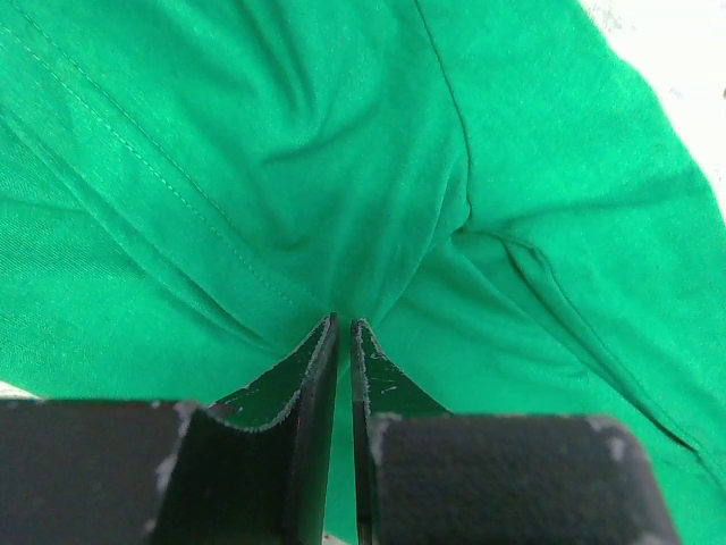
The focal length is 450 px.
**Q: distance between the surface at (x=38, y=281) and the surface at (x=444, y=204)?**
13.0 centimetres

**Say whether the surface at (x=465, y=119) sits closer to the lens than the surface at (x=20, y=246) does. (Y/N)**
N

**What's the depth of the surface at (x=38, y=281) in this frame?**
13.1 centimetres

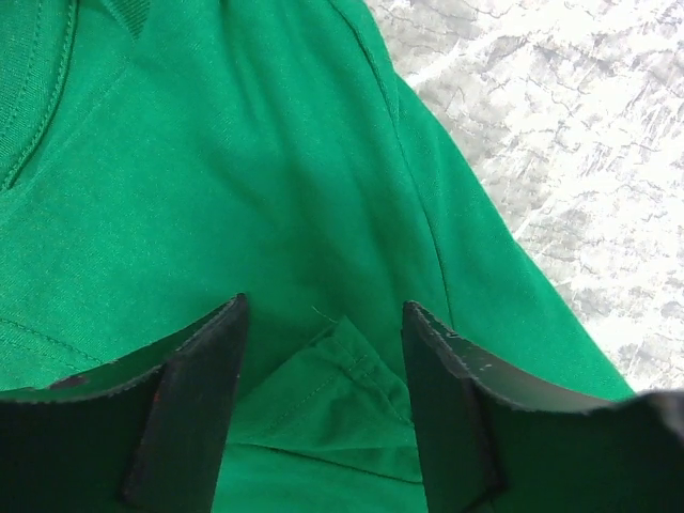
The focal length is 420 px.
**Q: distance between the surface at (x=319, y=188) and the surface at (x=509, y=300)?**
9.2 centimetres

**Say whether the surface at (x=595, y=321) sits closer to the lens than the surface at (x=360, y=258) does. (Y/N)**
N

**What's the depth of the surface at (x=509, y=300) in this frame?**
17.5 centimetres

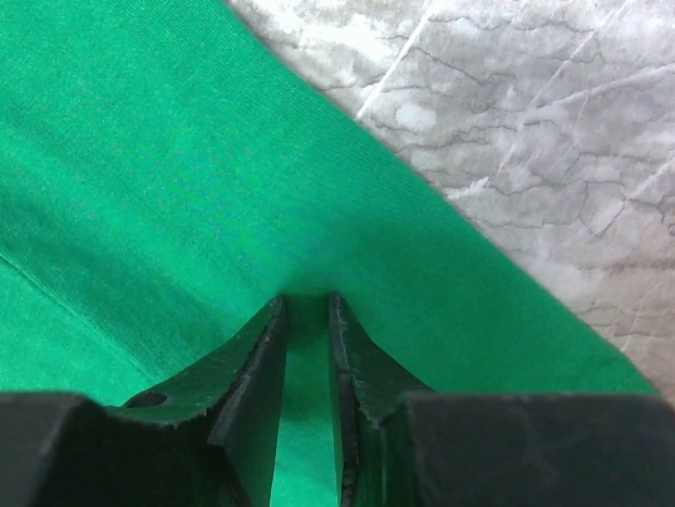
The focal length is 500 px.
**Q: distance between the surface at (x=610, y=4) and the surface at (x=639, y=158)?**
4.0 centimetres

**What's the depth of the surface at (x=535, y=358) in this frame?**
16.0 centimetres

